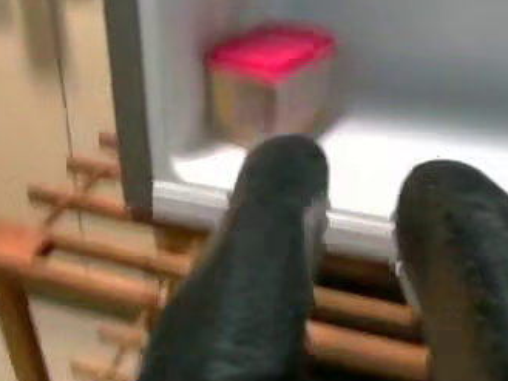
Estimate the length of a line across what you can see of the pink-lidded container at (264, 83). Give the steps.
Real size ≈ 8.2 cm
Opposite edges: (211, 90), (330, 75)
Apparent size = √((330 − 211)² + (90 − 75)²) = 120 px
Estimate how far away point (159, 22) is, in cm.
33.8
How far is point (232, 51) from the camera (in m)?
0.38
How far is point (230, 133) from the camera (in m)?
0.40
